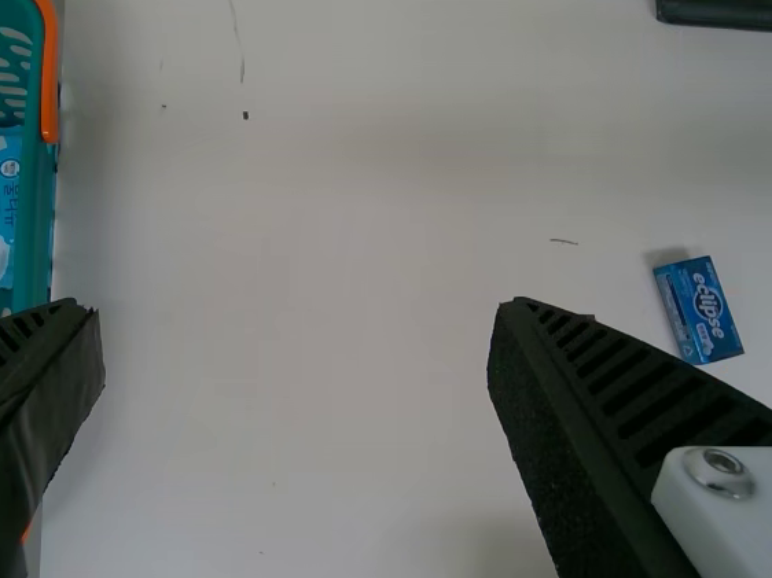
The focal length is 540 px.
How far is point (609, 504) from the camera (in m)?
0.066
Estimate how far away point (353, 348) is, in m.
0.370
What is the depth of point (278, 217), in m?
0.380
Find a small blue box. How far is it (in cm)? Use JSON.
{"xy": [691, 289], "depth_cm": 39.0}
